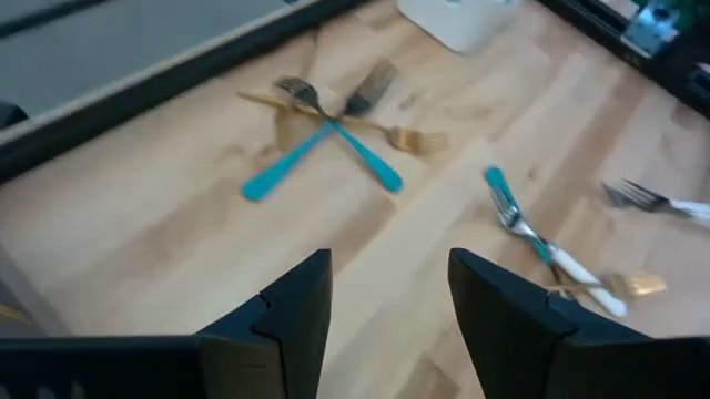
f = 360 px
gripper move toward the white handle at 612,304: 8.9 in right, then 5.8 in down, then 7.3 in forward
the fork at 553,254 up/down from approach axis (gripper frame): 4.2 in down
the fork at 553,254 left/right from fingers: 6.9 in right
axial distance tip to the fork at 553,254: 8.2 in
